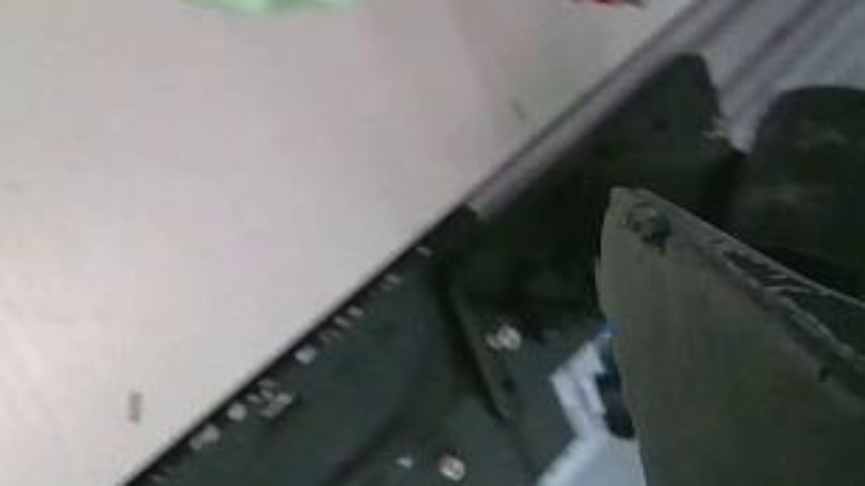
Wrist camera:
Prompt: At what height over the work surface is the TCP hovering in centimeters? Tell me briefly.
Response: The tool tip's height over the work surface is 20.9 centimetres.

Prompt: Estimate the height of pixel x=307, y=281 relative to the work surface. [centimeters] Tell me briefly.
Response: Measured up from the work surface, pixel x=307, y=281 is at 0.0 centimetres.

